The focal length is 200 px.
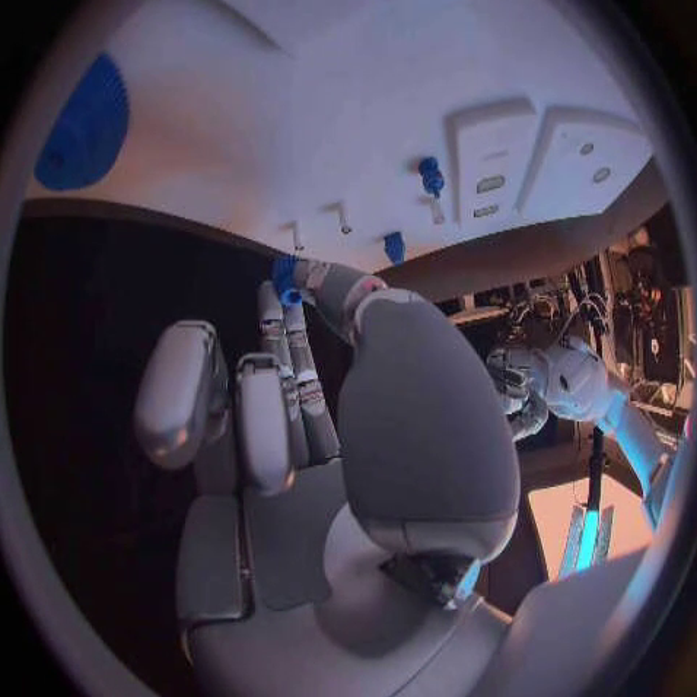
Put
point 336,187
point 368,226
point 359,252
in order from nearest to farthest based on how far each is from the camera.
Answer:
1. point 336,187
2. point 368,226
3. point 359,252

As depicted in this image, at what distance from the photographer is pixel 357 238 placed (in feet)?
0.612

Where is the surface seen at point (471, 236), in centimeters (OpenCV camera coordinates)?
(15.1, -10.9, 19.7)

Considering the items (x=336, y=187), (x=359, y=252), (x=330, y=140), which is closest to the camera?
(x=330, y=140)

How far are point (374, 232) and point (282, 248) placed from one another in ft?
0.302

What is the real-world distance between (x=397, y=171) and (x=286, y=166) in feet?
0.235

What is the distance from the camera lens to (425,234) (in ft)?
0.632

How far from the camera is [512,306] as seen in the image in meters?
1.151

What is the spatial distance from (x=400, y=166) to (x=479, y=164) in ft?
0.177

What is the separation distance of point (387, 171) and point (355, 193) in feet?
0.090

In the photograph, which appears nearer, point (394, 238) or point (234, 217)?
point (234, 217)

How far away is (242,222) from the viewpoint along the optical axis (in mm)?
126

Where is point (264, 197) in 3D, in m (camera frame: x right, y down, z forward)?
(-0.056, -0.082, 0.110)

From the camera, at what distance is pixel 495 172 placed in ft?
0.310

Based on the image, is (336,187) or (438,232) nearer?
(336,187)

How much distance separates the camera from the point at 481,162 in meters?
0.088

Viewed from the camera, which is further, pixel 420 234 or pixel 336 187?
pixel 420 234

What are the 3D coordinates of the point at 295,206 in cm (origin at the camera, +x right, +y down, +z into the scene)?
(-3.9, -8.4, 12.6)

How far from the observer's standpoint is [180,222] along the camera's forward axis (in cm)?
9.9

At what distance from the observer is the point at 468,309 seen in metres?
1.335

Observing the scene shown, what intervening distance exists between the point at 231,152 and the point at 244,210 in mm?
46

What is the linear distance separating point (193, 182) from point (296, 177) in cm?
6.5

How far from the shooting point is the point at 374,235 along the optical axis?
7.31 inches
